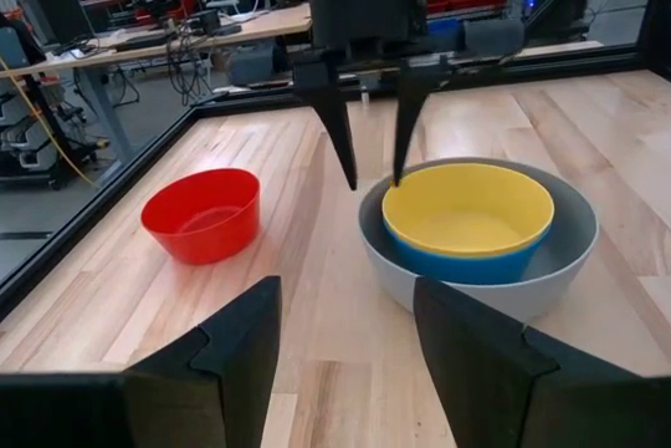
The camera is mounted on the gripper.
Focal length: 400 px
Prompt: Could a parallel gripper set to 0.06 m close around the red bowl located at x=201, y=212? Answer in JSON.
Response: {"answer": false}

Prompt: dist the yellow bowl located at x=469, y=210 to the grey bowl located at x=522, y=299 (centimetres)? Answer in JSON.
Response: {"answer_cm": 12.0}

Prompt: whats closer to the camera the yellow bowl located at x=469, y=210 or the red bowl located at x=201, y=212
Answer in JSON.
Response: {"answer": "yellow bowl"}

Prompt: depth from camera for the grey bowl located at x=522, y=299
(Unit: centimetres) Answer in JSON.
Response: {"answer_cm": 23.4}

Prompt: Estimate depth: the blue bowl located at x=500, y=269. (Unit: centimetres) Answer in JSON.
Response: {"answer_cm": 25.6}

